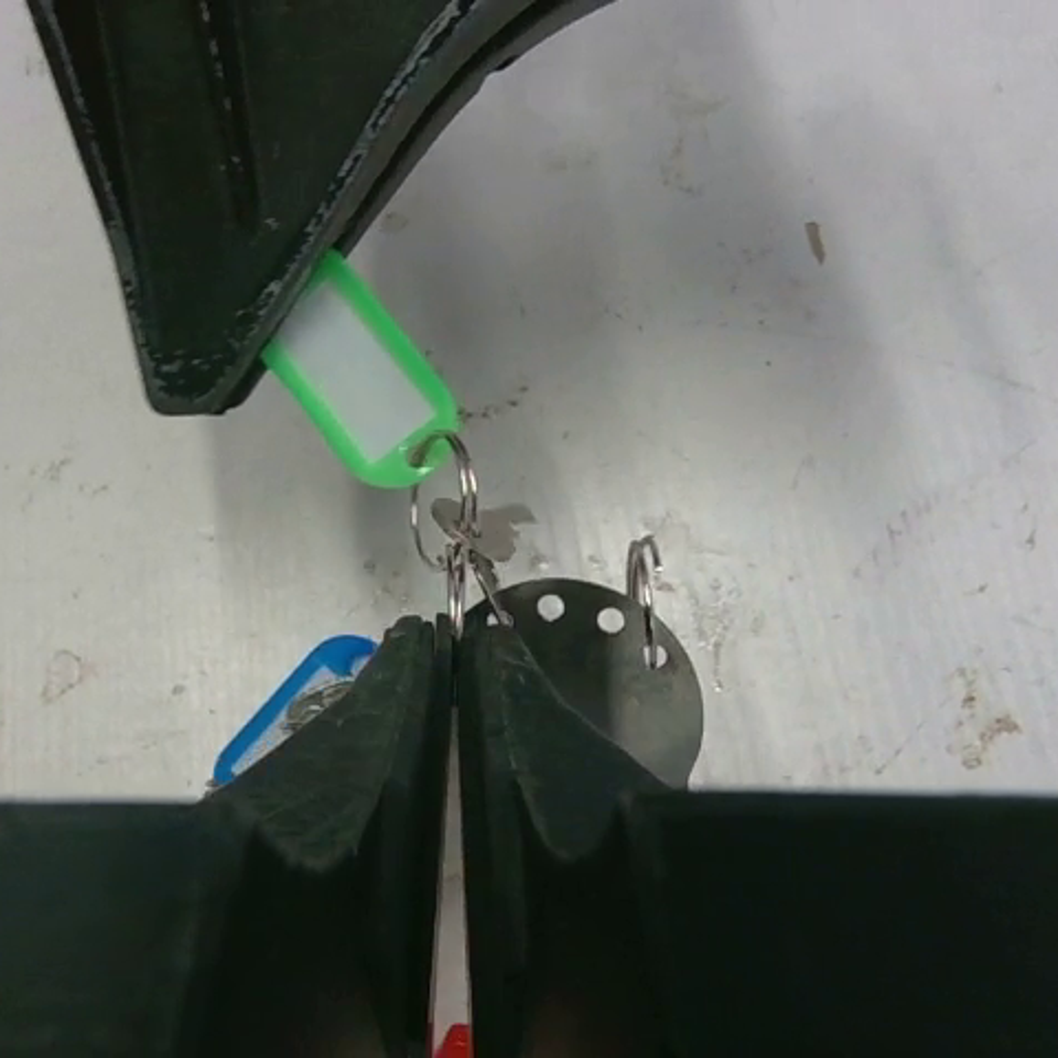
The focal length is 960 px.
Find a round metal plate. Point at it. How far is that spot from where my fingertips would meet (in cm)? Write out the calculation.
Where the fingertips would meet: pixel (451, 645), depth ≈ 14.9 cm
Round metal plate: pixel (638, 699), depth ≈ 14.1 cm
Ahead = object depth - fingertip depth = 14.1 - 14.9 = -0.8 cm
Right of the fingertips ≈ 2.8 cm
Down from the fingertips ≈ 0.7 cm
Straight-line distance = √(ahead² + right² + down²) = √((-0.8)² + 2.8² + 0.7²) = 3.0 cm
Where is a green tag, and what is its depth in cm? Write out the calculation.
Position in the image: (358, 375)
Opposite edges: (297, 303), (431, 470)
Size in the image = √((431 - 297)² + (470 - 303)²) = 214 px
True size ≈ 3.6 cm
Distance from the camera = focal length × true size / size in the image = 960 × 3.6 / 214 = 16.1 cm
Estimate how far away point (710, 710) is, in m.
0.211
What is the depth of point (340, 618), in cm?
22.5
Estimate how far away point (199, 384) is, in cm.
16.2
